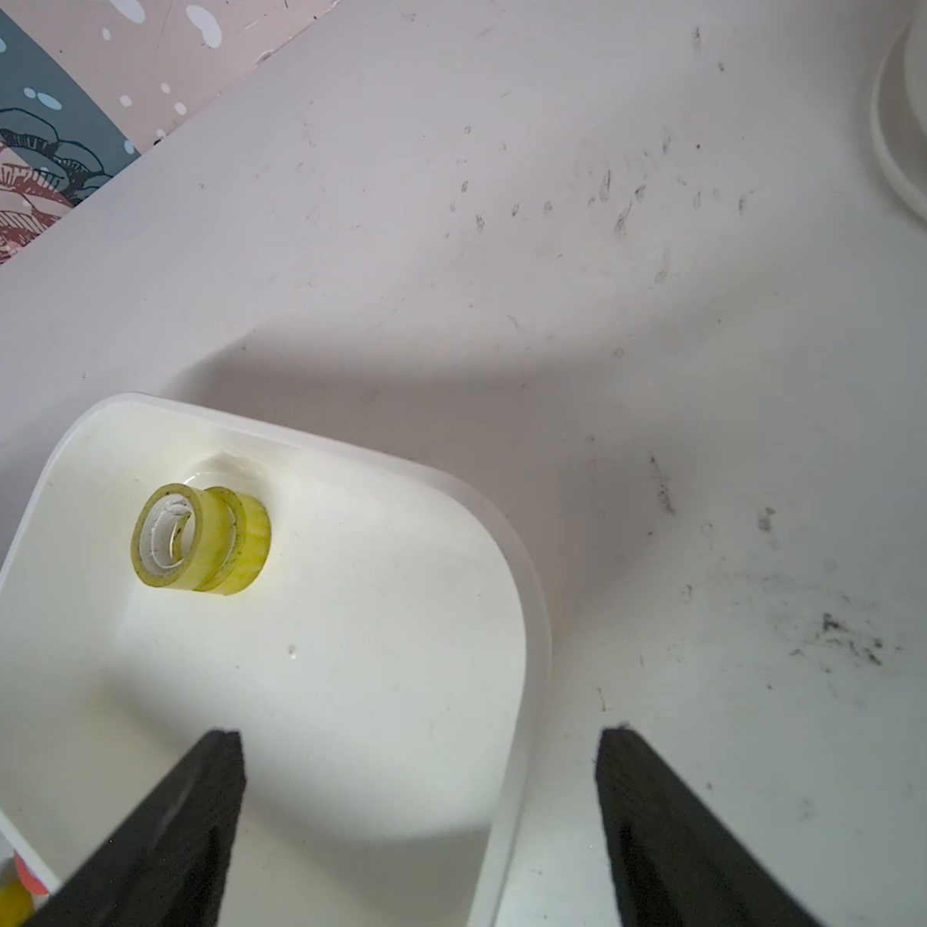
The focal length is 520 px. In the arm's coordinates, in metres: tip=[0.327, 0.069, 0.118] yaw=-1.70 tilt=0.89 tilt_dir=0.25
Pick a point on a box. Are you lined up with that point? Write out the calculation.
Box: pixel (354, 683)
Where the gripper would land if lowered straight down: (541, 706)
Offset right in the picture ≈ -0.078 m
Offset up in the picture ≈ 0.005 m
Picture right, in the arm's axes = (cos(yaw), sin(yaw)) = (cos(-1.70), sin(-1.70)) = (-0.129, -0.992)
Picture up, in the arm's axes = (-sin(yaw), cos(yaw)) = (0.992, -0.129)
Move = offset right * picture right + offset up * picture up = -0.078 * (-0.129, -0.992) + 0.005 * (0.992, -0.129) = (0.015, 0.077) m
Target = tip + move = (0.327, 0.069) + (0.015, 0.077) = (0.342, 0.146) m
Distance to move = sqrt(0.015^2 + 0.077^2) = 0.078 m
Lined up (within 0.02 m)? 0.078 >= 0.02, so no
